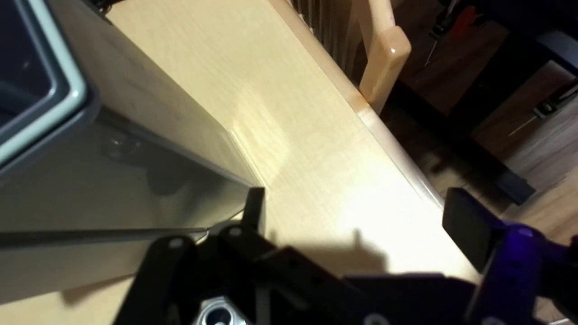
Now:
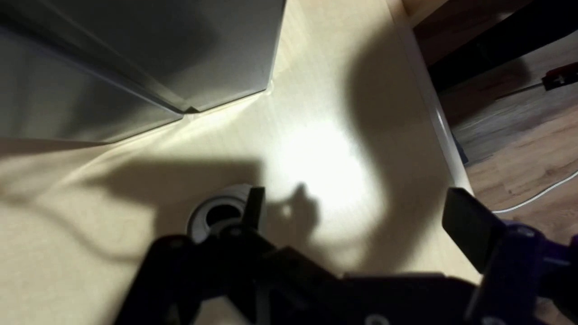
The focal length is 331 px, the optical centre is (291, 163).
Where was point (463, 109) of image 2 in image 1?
[512, 138]
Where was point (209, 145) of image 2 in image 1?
hidden
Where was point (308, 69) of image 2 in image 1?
[294, 170]
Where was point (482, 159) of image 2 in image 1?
[555, 184]
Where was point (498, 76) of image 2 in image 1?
[539, 96]
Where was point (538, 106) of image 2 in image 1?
out of view
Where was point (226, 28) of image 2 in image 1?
[176, 193]
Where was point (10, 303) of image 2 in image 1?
out of view
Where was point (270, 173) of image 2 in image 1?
hidden
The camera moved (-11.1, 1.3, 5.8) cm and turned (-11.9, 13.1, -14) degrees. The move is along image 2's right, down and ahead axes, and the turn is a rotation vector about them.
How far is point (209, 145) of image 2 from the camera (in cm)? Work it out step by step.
Same point in image 1: hidden, so can't triangulate
Depth by eye ~ 37.6 cm
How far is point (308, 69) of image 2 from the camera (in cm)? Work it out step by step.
Same point in image 1: (294, 170)
Lens distortion: small
With the camera's turn undone = (294, 170) rotated by (11.9, -13.1, 14) degrees = (224, 91)
Disparity in x = 224 - 308 = -84 px
Pixels from centre = 224 - 291 = -67 px
Depth = (focal length * move right - pixels from centre * move ahead) / disparity = (331 * (-11.1) - (-67) * 5.8) / (-84) = (-3674.1 - (-388.6)) / (-84) = -3285.5 / (-84) = 39.1 cm
